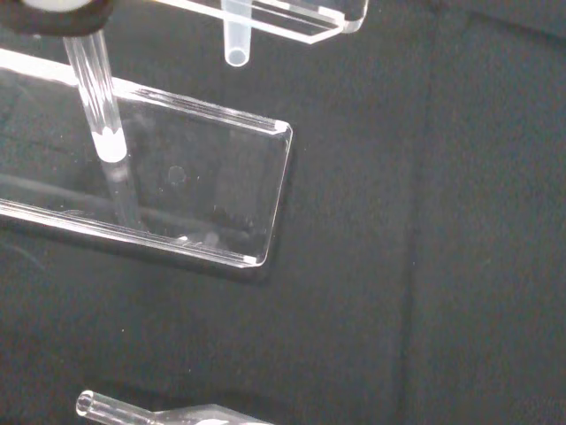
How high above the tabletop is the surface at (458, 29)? Its height is 0.0 centimetres.
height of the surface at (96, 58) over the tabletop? It's 9.6 centimetres up.
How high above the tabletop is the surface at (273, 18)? It's 17.7 centimetres up.
